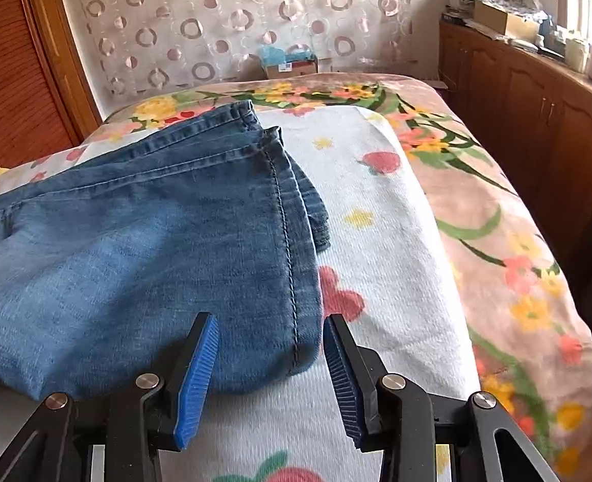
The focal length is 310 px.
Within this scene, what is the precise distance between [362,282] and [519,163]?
1.387m

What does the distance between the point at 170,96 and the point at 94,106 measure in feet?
3.892

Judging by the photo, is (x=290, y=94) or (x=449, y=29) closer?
(x=290, y=94)

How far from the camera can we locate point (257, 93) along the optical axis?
120.5 centimetres

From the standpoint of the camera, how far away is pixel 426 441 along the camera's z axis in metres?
0.057

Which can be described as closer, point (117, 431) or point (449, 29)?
point (117, 431)

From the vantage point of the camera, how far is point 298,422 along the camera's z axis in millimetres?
142

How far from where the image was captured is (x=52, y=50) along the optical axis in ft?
2.947

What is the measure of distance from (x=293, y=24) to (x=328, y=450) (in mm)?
2070

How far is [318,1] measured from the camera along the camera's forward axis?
1523 millimetres

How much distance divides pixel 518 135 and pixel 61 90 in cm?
201.1

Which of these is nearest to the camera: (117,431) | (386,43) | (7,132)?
(117,431)

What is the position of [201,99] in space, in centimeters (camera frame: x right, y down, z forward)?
(-38.6, -59.9, 122.1)

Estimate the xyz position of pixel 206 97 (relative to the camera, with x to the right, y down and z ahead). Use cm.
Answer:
(-36.8, -61.4, 123.5)

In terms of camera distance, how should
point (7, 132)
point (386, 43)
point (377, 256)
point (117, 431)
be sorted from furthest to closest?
point (386, 43) → point (7, 132) → point (377, 256) → point (117, 431)

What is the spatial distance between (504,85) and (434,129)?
692 mm

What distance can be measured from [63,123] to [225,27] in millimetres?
1145

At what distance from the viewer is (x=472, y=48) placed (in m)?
1.281

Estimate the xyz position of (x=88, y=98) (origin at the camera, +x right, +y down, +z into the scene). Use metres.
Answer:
(-1.499, -1.064, 1.834)

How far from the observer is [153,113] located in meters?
1.174

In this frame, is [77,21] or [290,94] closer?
[290,94]

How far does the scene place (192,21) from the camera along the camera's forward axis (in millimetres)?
1582

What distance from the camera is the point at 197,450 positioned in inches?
5.21
